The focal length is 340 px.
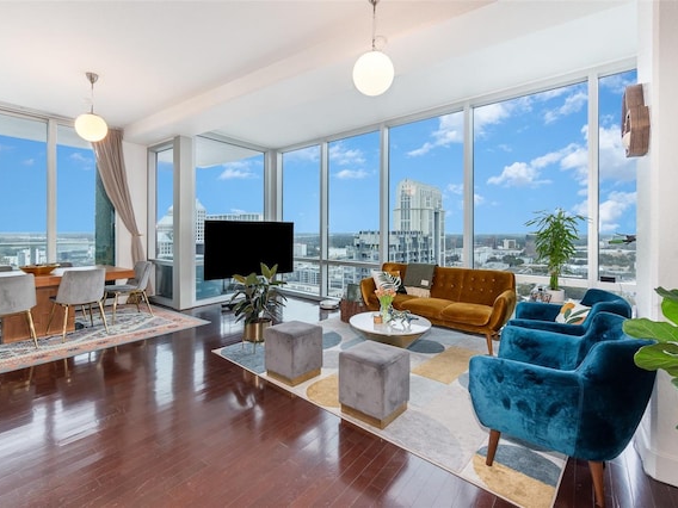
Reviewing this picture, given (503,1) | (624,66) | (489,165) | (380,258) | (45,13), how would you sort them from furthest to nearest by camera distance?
(380,258), (489,165), (624,66), (45,13), (503,1)

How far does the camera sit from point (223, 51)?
358 cm

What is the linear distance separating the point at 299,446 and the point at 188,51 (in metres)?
3.88

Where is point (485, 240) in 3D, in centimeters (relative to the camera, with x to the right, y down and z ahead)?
(209, -20, 489)

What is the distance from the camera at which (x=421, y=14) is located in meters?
2.80

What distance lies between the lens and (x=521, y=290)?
455 centimetres

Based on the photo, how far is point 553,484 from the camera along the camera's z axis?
6.03 ft

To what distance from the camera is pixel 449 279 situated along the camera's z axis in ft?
15.7

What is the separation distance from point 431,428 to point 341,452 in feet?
2.19

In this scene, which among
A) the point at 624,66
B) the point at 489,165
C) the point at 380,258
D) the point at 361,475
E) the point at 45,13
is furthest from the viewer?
the point at 380,258

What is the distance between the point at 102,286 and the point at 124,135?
10.5 ft

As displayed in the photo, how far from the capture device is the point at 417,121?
5.47 meters

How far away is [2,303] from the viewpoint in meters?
3.53

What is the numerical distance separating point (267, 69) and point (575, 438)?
4.23 meters

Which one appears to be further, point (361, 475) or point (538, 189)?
point (538, 189)

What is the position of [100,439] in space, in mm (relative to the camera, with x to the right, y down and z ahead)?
(-1551, 1209, 2203)

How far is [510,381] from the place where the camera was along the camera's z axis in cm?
180

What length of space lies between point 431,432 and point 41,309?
490 cm

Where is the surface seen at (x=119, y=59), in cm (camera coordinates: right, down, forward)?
(-238, -212, 368)

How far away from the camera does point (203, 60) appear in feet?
12.3

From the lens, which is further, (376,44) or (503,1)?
(376,44)

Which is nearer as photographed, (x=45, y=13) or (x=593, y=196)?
(x=45, y=13)

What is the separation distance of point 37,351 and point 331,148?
212 inches
